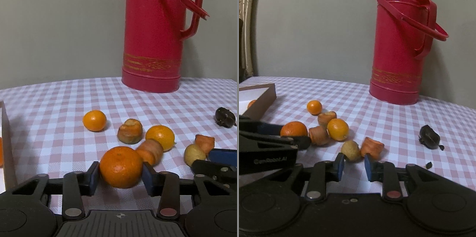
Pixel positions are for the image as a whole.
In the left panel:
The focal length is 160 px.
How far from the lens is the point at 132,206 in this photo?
13.5cm

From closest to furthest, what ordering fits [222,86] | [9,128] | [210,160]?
[210,160], [9,128], [222,86]

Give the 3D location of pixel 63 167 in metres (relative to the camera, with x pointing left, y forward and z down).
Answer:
(0.064, 0.173, 0.055)

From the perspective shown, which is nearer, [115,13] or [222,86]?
[115,13]

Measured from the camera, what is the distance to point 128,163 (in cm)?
13.1

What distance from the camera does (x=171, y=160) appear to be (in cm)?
18.5

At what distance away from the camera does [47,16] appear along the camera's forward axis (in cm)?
35.4

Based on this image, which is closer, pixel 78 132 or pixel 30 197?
pixel 30 197

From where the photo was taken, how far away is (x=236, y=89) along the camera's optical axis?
17.41 inches

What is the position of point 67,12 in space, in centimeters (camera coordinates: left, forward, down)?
(14.0, 36.1, -29.4)

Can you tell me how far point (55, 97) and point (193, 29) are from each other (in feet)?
1.088

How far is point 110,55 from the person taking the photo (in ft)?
1.472

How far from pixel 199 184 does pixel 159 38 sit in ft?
1.002

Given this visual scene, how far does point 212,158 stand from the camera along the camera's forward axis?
0.167 metres

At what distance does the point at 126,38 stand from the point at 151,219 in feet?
1.213

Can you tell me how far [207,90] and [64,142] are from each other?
39.7 centimetres

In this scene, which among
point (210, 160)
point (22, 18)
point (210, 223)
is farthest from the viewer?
point (22, 18)

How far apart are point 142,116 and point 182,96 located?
0.468 ft

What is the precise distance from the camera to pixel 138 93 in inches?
13.87

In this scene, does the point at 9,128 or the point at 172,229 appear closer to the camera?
the point at 172,229

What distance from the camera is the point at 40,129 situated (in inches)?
9.17

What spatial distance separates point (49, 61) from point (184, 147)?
418mm

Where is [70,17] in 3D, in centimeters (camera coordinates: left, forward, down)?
(13.2, 37.1, -27.9)
